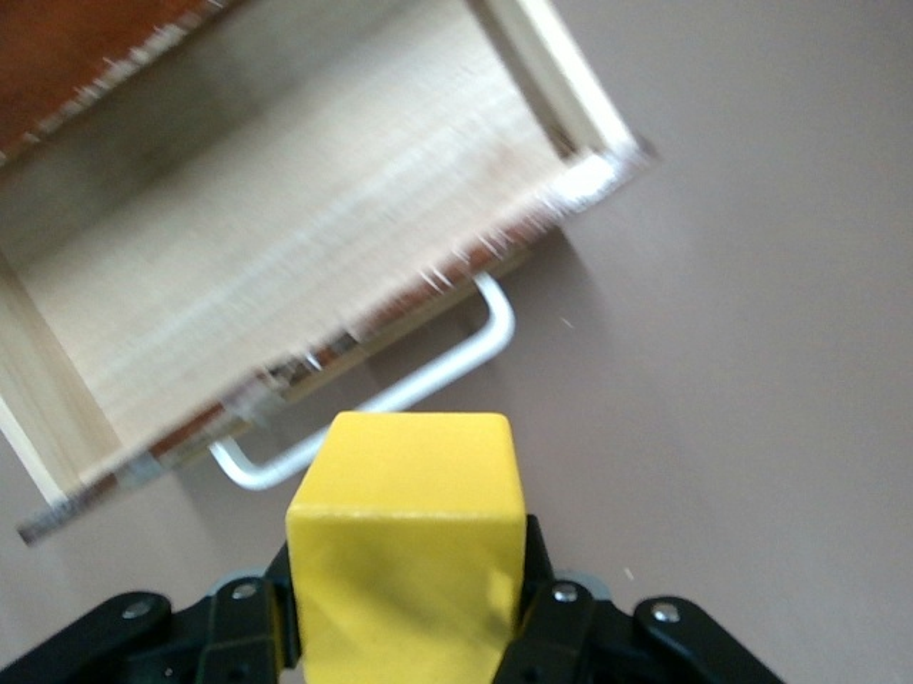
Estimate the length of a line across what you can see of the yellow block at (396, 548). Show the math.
Physical span ≈ 4.8 cm
Opposite edges: (290, 548), (522, 548)
Apparent span = 522 - 290 = 232 px
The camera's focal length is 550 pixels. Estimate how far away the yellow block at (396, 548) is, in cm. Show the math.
Distance from the camera = focal length * physical span / apparent span = 550 * 4.8 / 232 = 11.4 cm
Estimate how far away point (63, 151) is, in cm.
31.1
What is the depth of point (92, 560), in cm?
45.9
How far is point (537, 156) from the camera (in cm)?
28.3
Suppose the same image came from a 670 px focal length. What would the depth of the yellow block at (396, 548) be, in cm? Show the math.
Distance from the camera = focal length * physical span / apparent span = 670 * 4.8 / 232 = 13.9 cm
